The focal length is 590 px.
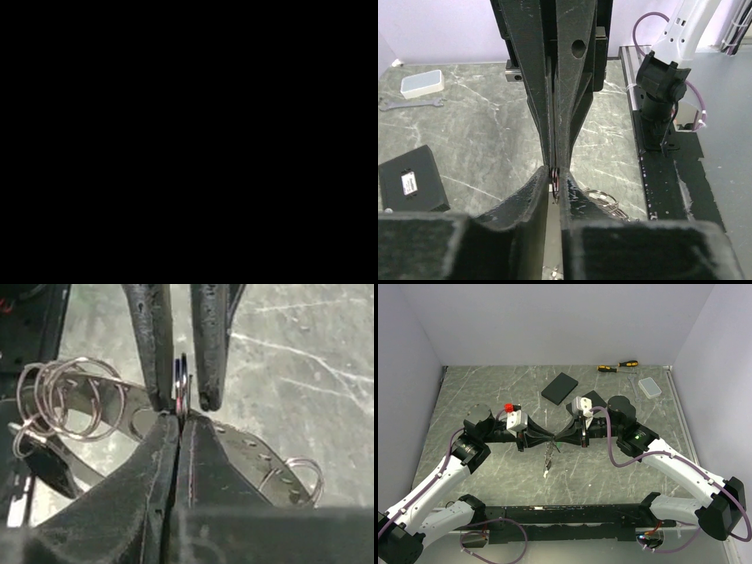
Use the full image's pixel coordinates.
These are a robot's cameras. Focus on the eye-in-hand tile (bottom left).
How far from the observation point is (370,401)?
469 millimetres

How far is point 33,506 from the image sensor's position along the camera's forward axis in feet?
1.446

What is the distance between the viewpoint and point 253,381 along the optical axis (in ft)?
1.581

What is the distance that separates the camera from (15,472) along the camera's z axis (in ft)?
1.485

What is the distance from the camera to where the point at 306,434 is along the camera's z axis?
0.459m

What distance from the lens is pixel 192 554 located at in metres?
0.033

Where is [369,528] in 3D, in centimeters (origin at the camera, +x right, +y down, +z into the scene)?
(1.0, 0.6, 3.4)

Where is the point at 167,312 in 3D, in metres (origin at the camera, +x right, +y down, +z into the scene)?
(-0.004, -0.026, 0.136)

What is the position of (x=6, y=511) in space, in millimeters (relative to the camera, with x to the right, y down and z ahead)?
(-130, 62, 439)

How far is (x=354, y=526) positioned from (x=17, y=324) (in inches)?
19.75

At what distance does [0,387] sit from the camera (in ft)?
1.587

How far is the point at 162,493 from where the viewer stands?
0.094 metres

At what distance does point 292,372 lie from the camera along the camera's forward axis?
19.05 inches
